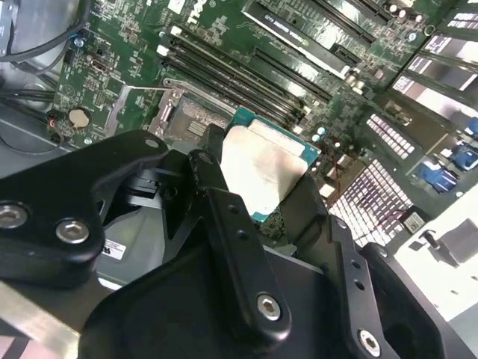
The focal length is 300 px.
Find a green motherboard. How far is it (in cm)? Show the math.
Pixel: (142, 50)
Endpoints: (61, 73), (397, 73)
Apparent span = 397 − 61 = 336 px
True span ≈ 33.1 cm
Distance from the camera = focal length × true span ÷ apparent span = 300 × 33.1 ÷ 336 = 29.6 cm
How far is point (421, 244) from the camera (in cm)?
20.0
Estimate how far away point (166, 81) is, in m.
0.293
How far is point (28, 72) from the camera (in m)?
0.303
